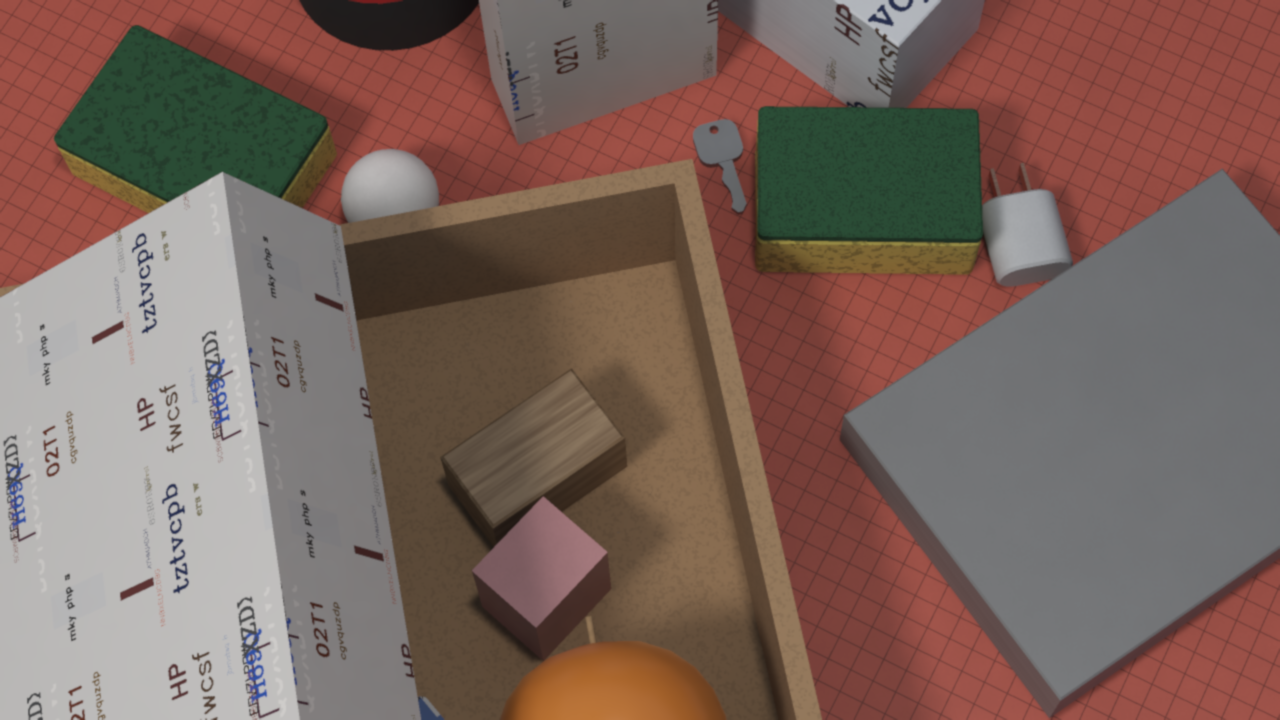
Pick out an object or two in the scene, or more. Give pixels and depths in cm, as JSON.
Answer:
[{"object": "block", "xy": [535, 456], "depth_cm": 89.8}, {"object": "ball", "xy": [387, 186], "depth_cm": 94.2}]

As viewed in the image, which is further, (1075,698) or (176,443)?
(1075,698)

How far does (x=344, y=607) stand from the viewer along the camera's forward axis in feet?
2.458

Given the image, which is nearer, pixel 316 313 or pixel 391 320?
pixel 316 313

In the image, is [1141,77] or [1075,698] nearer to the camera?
[1075,698]

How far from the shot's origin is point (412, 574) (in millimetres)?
919

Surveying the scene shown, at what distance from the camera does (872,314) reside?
0.960m

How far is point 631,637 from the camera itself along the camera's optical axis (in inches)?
35.76

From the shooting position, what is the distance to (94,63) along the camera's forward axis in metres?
1.010

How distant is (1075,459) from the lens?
90.3 cm

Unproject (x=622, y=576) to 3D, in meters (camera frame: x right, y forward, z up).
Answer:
(-0.007, 0.917, -0.084)

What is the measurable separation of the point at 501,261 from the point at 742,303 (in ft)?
0.335

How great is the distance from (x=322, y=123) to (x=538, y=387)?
0.460ft

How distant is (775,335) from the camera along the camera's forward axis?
95.7cm

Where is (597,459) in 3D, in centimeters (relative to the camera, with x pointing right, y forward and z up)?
(-1.6, 90.2, -3.8)

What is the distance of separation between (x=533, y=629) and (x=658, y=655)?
67 millimetres

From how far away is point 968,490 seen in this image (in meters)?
0.899

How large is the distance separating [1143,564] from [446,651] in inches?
10.54
